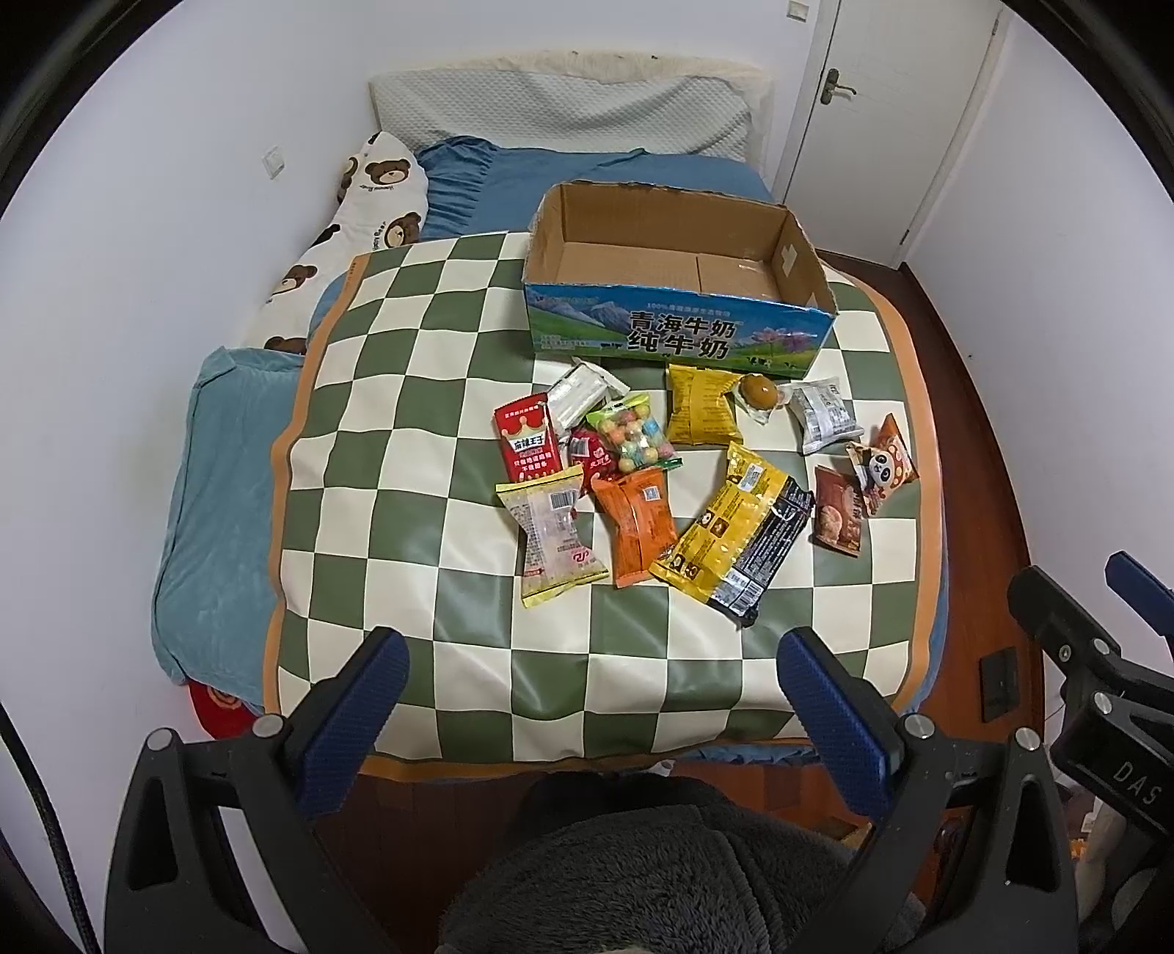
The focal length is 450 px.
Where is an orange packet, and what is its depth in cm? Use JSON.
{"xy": [633, 501], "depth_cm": 43.3}
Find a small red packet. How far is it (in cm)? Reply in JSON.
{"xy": [523, 422], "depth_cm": 44.1}
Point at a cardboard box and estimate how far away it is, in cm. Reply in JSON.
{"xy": [654, 273], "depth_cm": 56.8}
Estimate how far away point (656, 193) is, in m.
0.510
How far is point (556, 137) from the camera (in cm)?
132.8
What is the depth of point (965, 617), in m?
1.129
